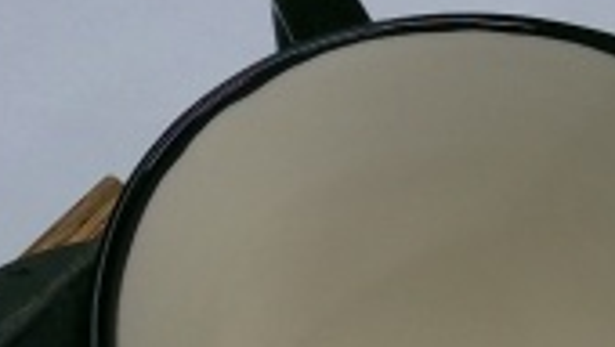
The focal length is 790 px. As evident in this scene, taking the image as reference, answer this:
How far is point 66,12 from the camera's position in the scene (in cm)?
28.1

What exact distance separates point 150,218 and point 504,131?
0.048m

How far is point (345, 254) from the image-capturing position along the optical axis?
4.43 inches

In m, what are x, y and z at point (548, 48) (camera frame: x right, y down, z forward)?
(0.031, -0.016, 0.099)

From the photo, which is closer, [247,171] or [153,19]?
[247,171]

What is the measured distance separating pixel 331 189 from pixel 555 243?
0.115 ft

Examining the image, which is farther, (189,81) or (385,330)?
(189,81)

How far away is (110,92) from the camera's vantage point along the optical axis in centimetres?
25.2

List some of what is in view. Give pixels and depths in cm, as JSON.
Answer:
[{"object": "mug", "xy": [508, 327], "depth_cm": 12.2}]

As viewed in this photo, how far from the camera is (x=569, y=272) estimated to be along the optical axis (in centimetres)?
11.3

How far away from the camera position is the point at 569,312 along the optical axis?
0.378 ft

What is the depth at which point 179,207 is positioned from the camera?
0.303 ft

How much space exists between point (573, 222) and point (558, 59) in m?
0.025

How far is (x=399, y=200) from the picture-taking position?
0.111m

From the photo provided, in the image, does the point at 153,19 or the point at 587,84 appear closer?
the point at 587,84

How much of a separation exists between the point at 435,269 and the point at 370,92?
32 millimetres

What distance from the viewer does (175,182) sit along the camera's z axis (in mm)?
92

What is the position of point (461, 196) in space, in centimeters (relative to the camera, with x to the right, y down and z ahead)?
(2.2, 0.3, 11.2)
